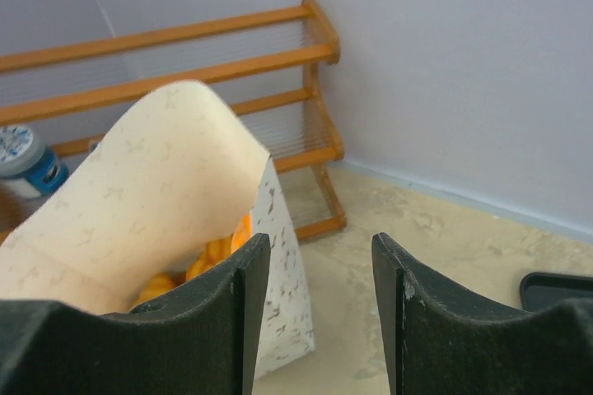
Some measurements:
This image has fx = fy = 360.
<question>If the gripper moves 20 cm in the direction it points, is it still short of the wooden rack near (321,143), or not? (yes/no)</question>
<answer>yes</answer>
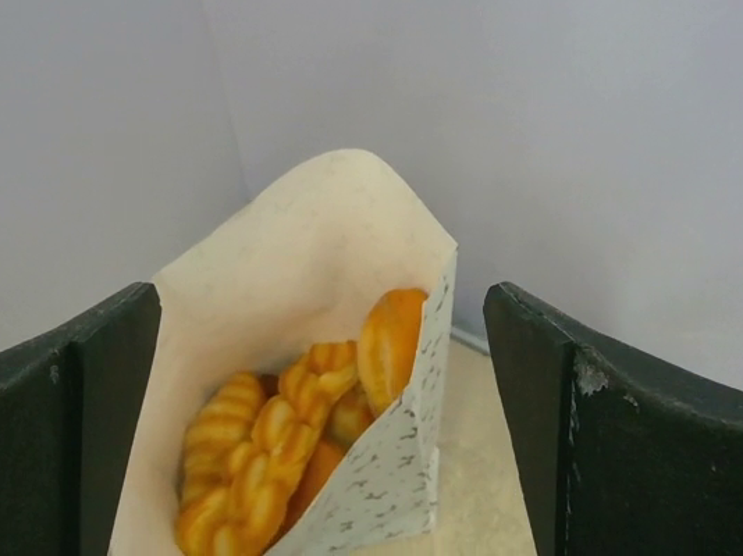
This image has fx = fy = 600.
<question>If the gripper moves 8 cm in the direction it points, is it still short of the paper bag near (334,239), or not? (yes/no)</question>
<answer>yes</answer>
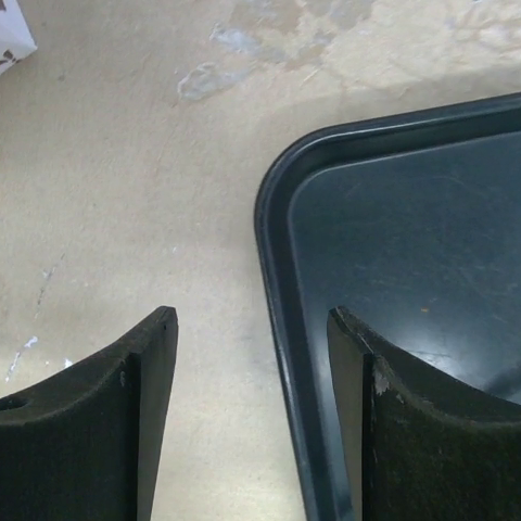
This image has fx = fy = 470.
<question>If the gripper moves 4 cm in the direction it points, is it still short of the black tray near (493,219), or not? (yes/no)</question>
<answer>yes</answer>
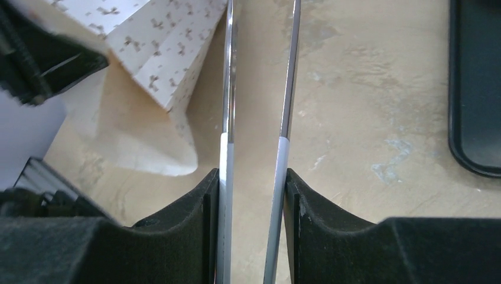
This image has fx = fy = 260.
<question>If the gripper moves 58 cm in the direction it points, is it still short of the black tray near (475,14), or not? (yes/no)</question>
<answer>no</answer>
